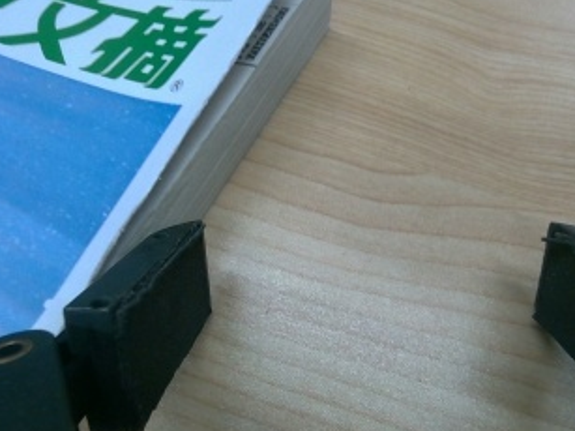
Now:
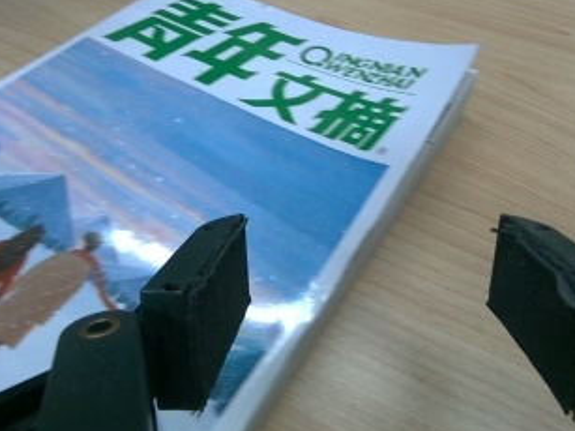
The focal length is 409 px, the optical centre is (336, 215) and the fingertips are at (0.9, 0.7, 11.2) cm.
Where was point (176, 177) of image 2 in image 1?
out of view
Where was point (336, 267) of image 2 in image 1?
[84, 272]
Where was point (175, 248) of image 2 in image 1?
out of view
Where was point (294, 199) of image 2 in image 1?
[45, 174]
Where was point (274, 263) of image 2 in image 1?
out of view
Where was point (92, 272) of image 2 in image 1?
out of view
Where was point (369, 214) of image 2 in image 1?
[142, 184]
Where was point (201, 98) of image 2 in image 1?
out of view
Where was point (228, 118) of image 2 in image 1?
out of view
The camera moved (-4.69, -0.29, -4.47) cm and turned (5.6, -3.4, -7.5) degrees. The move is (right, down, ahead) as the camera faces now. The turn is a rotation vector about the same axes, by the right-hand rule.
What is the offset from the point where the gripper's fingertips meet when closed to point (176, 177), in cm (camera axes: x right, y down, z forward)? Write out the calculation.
Same point in image 1: out of view, so can't triangulate
Depth ≈ 15.1 cm
Right of the camera = (x - centre x) * depth / focal length = (176 - 336) * 15.1 / 409 = -5.9 cm
Down from the camera = (y - centre y) * depth / focal length = (177 - 215) * 15.1 / 409 = -1.4 cm
From the fingertips = (right, down, depth) - fingertips = (-5.9, -1.4, 15.1) - (0.9, 0.7, 11.2) = (-6.8, -2.1, 3.9) cm
Would the fingertips close on that exact spot? no
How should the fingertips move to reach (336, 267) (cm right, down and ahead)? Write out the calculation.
Same point in image 1: (84, 272)
Lens distortion: small
With the camera's turn undone = (84, 272) rotated by (-5.6, 3.4, 7.5) degrees = (105, 279)
Disparity in x = 105 - 336 = -231 px
Pixels from centre = 105 - 336 = -231 px
Depth = (focal length * move right - pixels from centre * move ahead) / disparity = (409 * (-4.69) - (-231) * (-4.47)) / (-231) = (-1918.21 - 1032.57) / (-231) = -2950.78 / (-231) = 12.8 cm
Right of the camera = (x - centre x) * depth / focal length = (336 - 336) * 12.8 / 409 = 0.0 cm
Down from the camera = (y - centre y) * depth / focal length = (267 - 215) * 12.8 / 409 = 1.6 cm
From the fingertips = (right, down, depth) - fingertips = (0.0, 1.6, 12.8) - (0.9, 0.7, 11.2) = (-0.9, 0.9, 1.6) cm
Would the fingertips close on that exact spot? maybe
